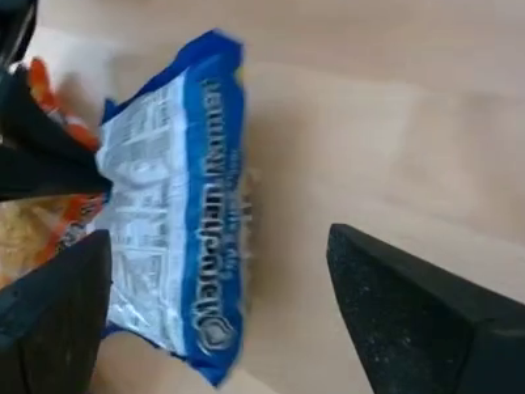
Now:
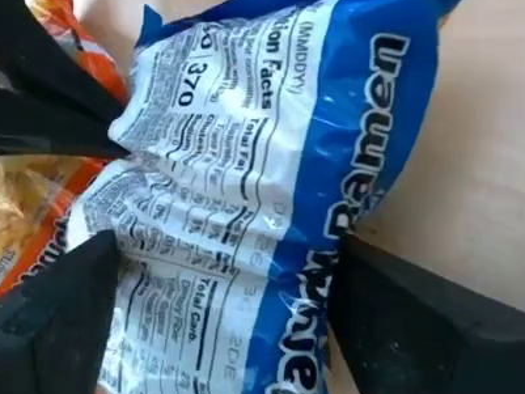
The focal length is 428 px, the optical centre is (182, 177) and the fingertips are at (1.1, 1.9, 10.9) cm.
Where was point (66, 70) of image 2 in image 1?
[59, 137]
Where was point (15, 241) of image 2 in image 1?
[29, 257]
